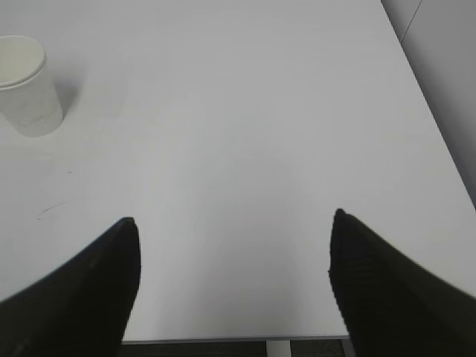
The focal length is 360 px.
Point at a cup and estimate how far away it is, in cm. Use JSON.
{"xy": [26, 85], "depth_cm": 35.3}
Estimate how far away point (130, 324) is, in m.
0.31
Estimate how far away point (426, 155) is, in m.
0.43
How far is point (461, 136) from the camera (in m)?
0.47
